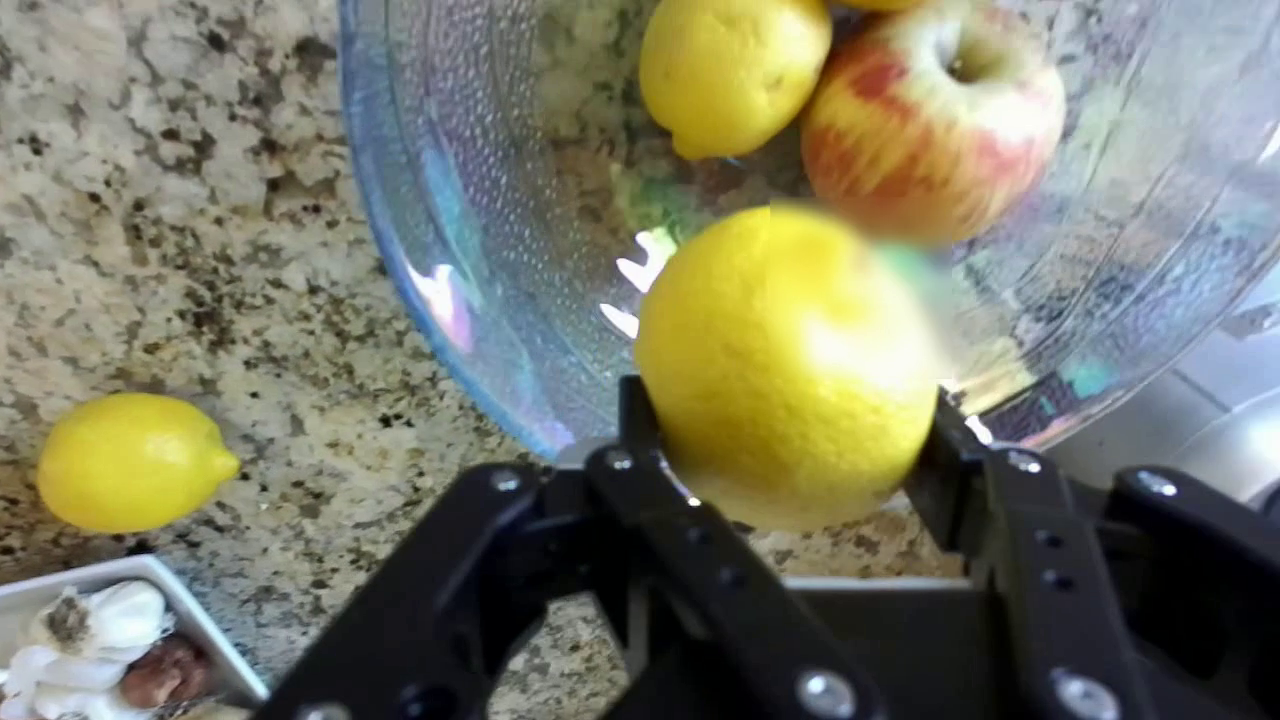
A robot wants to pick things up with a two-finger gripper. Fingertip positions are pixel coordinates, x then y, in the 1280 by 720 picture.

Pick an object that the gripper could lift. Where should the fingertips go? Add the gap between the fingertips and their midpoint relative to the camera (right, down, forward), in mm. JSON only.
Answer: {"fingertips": [[52, 388], [241, 492]], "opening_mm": 82, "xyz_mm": [-208, 35, 310]}

